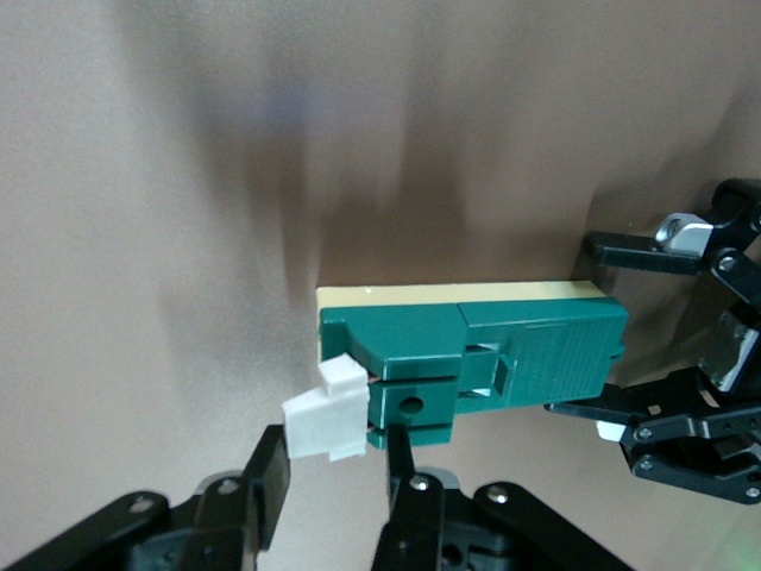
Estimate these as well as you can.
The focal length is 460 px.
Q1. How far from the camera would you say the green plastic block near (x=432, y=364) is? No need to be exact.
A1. approx. 15 cm

